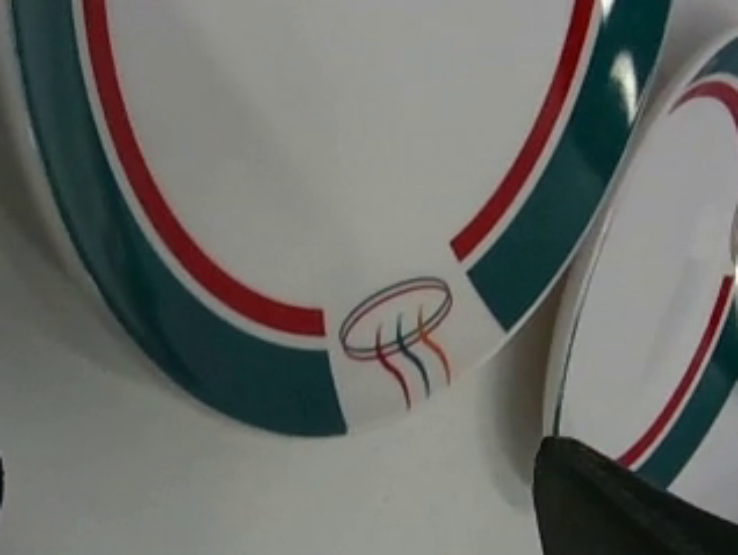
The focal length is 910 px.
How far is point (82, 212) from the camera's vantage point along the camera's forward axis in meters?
0.14

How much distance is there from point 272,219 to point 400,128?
4.2 cm

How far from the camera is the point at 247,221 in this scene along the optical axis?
0.611 ft

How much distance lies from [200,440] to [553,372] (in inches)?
5.20

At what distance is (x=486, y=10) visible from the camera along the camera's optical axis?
0.739 feet

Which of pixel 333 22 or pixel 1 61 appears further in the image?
pixel 333 22

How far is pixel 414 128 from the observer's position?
21.8cm

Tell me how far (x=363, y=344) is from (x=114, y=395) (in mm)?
63

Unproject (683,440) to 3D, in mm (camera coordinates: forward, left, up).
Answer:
(411, -140, -73)

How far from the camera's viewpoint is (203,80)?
168 millimetres

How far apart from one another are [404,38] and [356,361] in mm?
73

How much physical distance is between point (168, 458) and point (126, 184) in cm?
6.6

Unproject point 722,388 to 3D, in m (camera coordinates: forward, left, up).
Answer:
(0.423, -0.161, -0.052)

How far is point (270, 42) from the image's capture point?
177 millimetres

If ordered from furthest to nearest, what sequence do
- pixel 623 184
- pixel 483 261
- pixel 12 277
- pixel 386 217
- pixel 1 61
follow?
pixel 623 184 → pixel 483 261 → pixel 386 217 → pixel 12 277 → pixel 1 61

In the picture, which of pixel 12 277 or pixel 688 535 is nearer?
pixel 688 535

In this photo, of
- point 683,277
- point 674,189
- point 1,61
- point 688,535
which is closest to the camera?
point 688,535

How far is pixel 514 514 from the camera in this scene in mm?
335

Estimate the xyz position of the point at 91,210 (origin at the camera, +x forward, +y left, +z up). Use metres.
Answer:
(0.141, 0.044, 0.011)

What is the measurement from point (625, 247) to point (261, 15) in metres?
0.20

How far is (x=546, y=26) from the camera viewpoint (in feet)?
0.81

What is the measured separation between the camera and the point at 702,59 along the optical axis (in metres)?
0.29

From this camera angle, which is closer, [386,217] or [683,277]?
[386,217]
